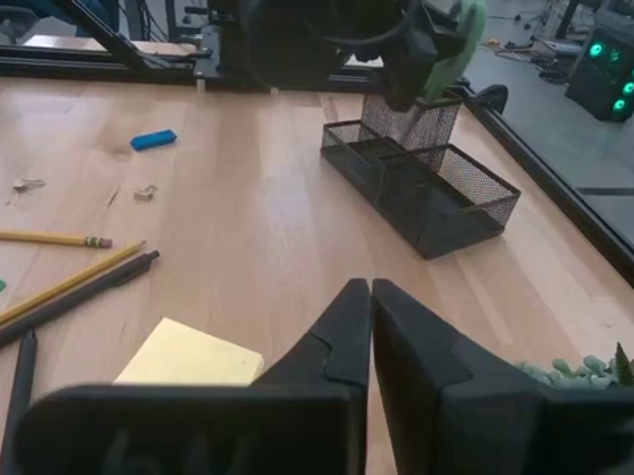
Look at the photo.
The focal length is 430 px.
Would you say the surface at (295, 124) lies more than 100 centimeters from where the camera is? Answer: Nope
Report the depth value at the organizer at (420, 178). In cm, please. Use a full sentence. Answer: From where the picture was taken, the organizer at (420, 178) is about 47.3 centimeters away.
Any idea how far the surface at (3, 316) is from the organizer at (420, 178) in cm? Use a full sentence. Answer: The distance from the surface at (3, 316) to the organizer at (420, 178) is 39.4 centimeters.
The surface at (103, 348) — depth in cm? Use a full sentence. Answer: Relative to the camera, the surface at (103, 348) sits at a depth of 29.2 centimeters.
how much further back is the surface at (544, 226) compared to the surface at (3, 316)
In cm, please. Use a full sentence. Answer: Compared with the surface at (3, 316), the surface at (544, 226) is farther from the lens by 15.0 centimeters.
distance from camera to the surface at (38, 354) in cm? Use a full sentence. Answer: Judging by eye, the surface at (38, 354) is 28.5 centimeters from the camera.
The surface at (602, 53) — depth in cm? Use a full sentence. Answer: Along the camera's viewing axis, the surface at (602, 53) is 298.9 centimeters out.
